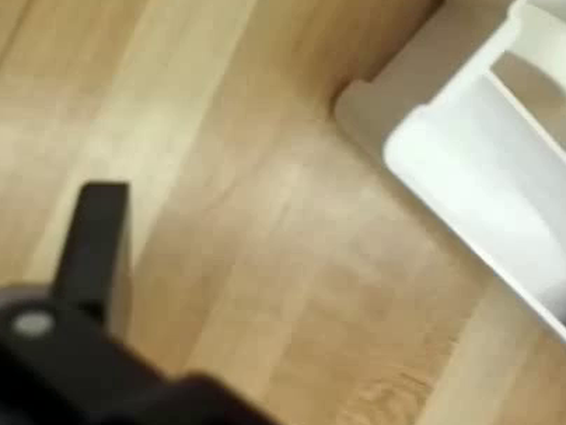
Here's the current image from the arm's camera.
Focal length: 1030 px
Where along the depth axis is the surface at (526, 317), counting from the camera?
Maybe 0.324 m.
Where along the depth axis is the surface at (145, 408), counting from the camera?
Maybe 0.094 m.
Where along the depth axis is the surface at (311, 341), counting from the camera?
Maybe 0.300 m.
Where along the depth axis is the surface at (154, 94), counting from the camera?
Maybe 0.258 m.
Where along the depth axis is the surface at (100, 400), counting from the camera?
Maybe 0.098 m.
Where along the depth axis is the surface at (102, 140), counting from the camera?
Maybe 0.258 m.
